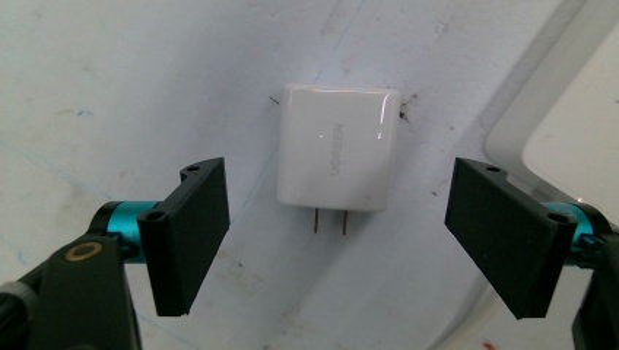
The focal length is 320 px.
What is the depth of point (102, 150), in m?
0.16
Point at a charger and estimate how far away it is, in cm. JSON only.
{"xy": [337, 120], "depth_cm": 12.1}
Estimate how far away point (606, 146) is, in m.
0.11
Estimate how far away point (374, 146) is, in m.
0.12
